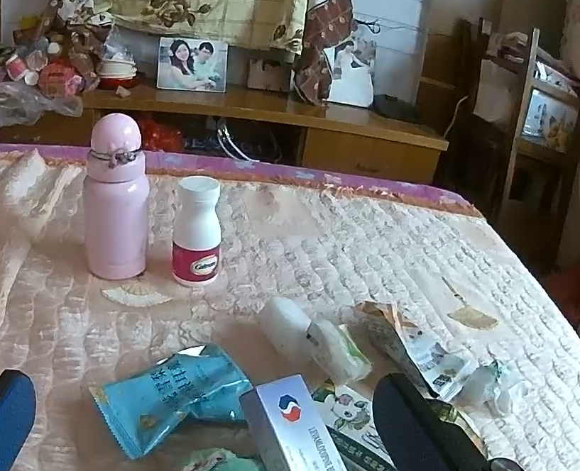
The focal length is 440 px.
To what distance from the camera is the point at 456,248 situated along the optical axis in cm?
64.0

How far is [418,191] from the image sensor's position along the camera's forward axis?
2.724 feet

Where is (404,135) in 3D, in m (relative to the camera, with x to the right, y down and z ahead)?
(0.417, -0.354, 1.502)

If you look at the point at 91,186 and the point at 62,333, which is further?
the point at 91,186

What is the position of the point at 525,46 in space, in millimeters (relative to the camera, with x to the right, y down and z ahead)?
(853, -654, 1267)

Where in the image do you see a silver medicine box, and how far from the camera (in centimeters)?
(299, 456), 23.6 centimeters

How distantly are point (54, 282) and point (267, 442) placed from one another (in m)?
0.283

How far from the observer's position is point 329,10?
1.371 meters

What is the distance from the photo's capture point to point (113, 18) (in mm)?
1340

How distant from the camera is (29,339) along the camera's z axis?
31.8 cm

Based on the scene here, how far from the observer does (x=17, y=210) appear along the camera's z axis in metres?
0.485

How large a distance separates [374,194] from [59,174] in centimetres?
52.9

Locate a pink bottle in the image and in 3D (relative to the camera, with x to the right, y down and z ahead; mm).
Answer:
(116, 201), at (-158, -33, 378)

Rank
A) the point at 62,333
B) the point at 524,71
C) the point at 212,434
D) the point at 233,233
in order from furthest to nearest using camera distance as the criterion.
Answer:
the point at 524,71 > the point at 233,233 > the point at 62,333 > the point at 212,434

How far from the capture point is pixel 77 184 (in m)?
0.596

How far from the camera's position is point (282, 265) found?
1.656 feet

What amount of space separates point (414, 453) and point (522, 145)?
5.212 ft

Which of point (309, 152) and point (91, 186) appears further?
point (309, 152)

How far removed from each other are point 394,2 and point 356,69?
0.340m

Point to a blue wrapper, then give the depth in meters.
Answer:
[165,403], 0.281 meters

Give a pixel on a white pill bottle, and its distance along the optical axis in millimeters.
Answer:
(197, 233), 410 millimeters
